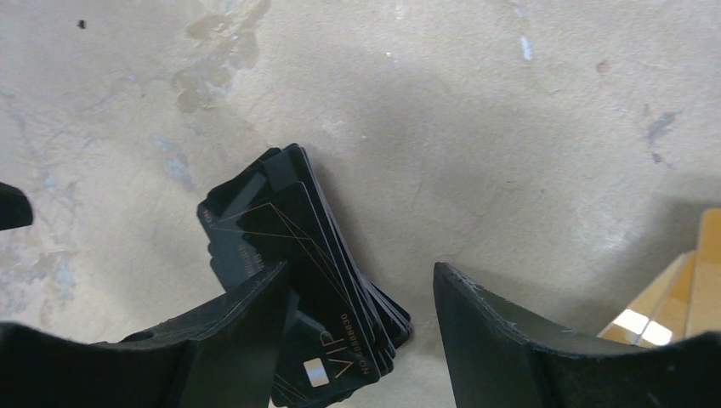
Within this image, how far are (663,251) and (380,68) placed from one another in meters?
0.126

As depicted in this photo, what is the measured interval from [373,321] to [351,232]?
0.135ft

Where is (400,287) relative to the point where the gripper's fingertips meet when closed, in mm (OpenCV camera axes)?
(16, 8, 12)

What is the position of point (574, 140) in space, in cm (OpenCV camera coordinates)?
(7.6, -2.5, 13.4)

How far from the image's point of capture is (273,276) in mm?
123

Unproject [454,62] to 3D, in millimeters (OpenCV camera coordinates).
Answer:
(35, -59, 147)

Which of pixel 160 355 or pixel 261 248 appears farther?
pixel 261 248

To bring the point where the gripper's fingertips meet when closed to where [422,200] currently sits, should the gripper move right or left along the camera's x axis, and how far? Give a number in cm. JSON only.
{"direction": "right", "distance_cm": 2.5}

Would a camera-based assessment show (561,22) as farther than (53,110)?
No

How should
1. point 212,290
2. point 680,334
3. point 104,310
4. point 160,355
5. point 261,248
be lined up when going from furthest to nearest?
point 104,310, point 212,290, point 261,248, point 680,334, point 160,355

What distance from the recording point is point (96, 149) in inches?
8.73

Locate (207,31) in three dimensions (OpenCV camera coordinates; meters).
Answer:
(-0.083, -0.091, 0.189)

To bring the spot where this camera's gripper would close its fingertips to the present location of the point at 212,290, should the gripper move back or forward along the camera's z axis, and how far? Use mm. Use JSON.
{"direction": "forward", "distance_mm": 48}

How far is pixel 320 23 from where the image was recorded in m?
0.166

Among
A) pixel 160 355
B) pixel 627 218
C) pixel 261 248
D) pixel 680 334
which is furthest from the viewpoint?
pixel 261 248

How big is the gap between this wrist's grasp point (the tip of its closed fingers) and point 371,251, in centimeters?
1.8

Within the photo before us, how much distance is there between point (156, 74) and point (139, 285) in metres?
0.121

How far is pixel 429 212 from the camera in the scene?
15.4cm

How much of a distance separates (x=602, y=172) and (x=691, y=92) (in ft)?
0.119

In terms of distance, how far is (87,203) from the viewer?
227 millimetres

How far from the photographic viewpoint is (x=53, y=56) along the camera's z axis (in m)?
0.231

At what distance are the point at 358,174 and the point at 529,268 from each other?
8.0cm

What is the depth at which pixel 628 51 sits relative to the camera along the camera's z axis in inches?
4.99

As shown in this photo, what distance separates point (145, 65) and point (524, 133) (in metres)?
0.201

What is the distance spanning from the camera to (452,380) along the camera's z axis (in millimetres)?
124

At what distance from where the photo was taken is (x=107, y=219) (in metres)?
0.222

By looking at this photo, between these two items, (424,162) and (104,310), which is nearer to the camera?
(424,162)
